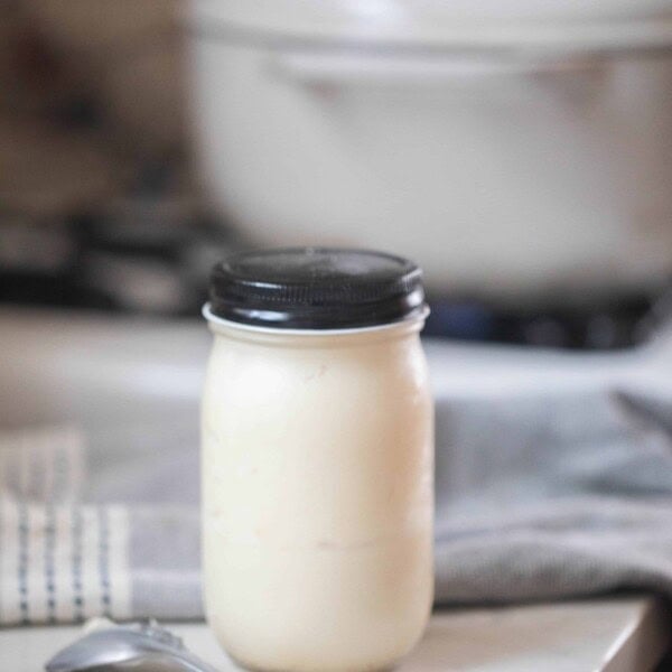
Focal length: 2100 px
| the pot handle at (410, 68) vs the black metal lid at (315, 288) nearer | The black metal lid. |
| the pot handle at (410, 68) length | 154 mm. |
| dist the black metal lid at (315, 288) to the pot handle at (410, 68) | 286 mm. |
